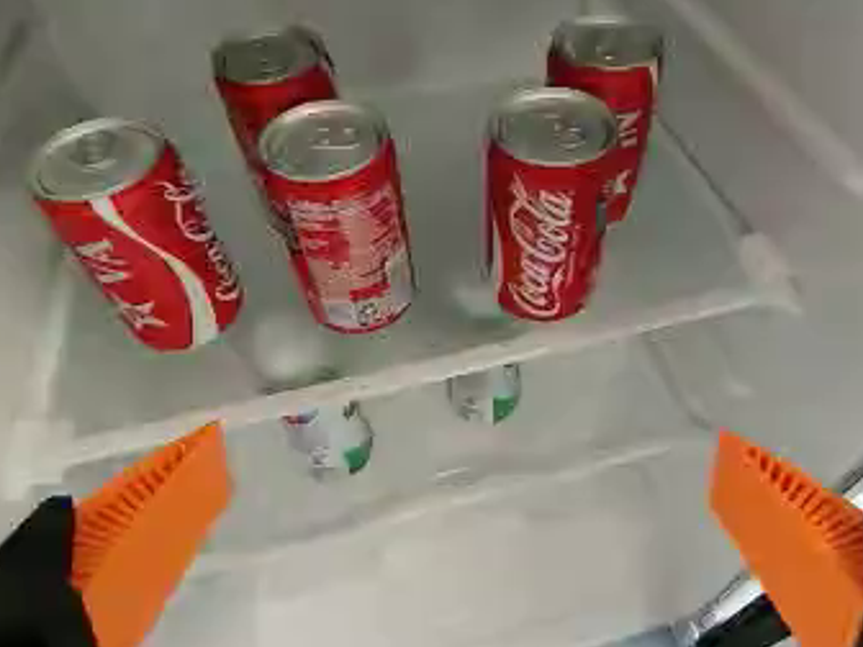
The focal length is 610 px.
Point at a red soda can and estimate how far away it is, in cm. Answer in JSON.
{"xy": [550, 139], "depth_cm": 24.9}
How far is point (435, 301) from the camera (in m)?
0.34
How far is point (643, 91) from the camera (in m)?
0.30
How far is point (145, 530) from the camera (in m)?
0.14
